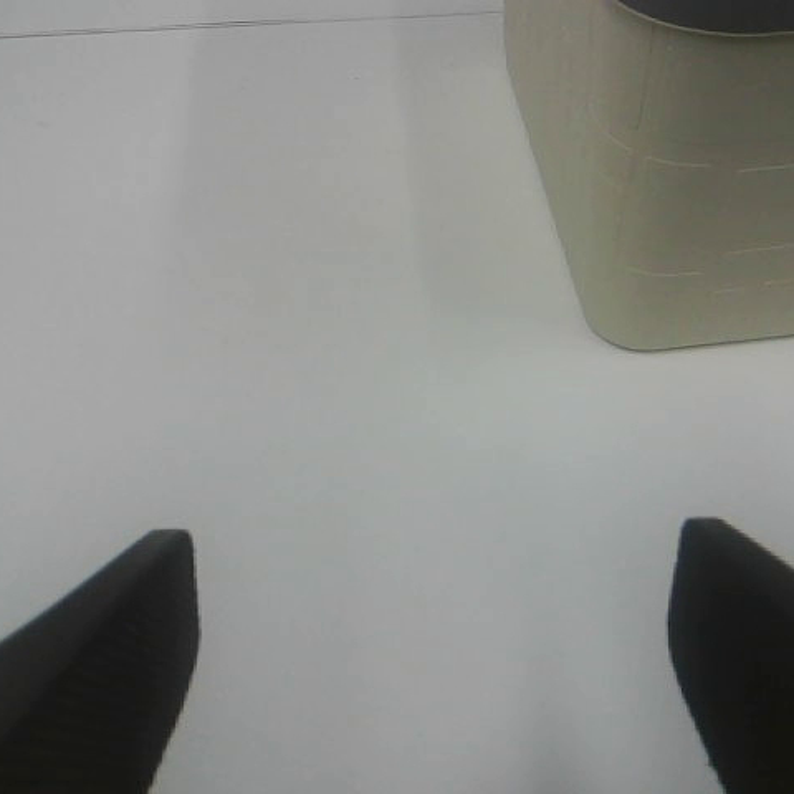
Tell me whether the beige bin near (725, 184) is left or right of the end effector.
right

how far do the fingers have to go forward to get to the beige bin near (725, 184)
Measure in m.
0.244 m

